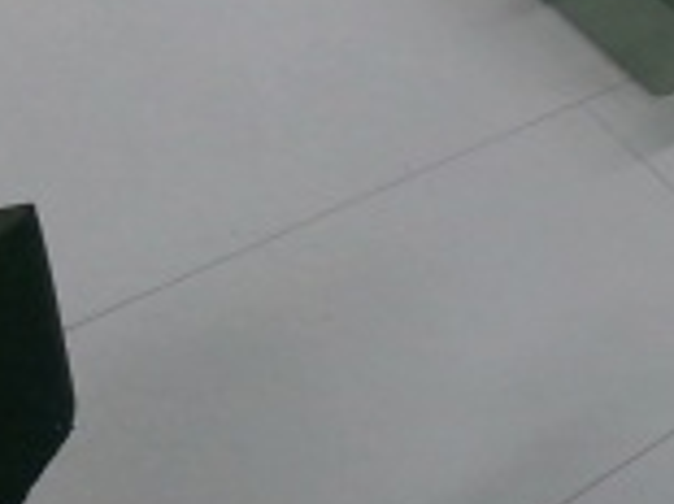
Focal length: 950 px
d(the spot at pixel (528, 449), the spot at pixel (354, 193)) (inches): 3
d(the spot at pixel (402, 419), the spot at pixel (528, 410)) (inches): 1
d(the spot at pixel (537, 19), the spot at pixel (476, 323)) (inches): 4
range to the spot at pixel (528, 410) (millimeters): 197
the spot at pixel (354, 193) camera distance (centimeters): 24
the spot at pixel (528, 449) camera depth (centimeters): 19
